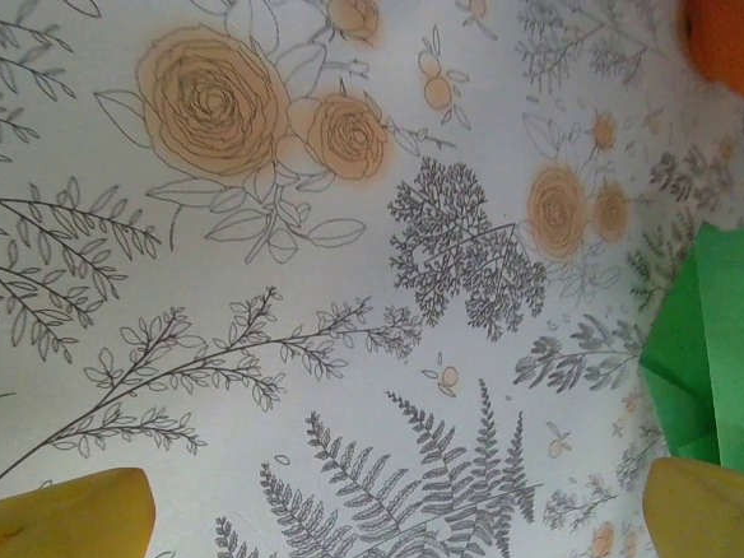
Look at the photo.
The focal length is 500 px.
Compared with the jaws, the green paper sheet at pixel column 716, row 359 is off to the right.
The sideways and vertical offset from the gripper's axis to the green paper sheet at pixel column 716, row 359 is 14.6 centimetres right and 4.6 centimetres down.
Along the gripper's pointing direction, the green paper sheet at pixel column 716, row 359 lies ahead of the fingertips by 12.0 centimetres.
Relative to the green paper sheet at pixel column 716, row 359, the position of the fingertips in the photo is lower.
